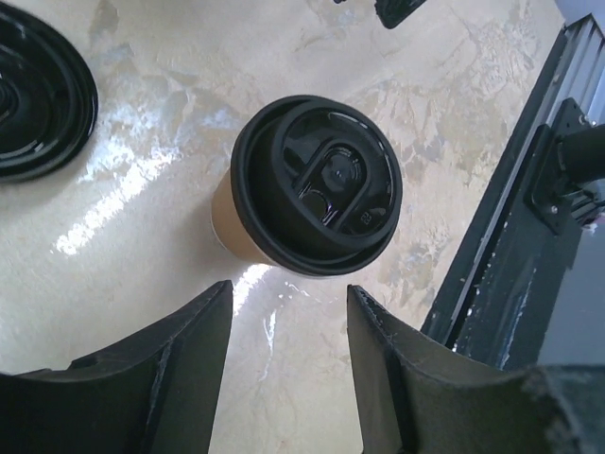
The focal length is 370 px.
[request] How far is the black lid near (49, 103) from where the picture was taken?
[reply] About 7.3 in.
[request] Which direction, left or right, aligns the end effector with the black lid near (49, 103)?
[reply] Left.
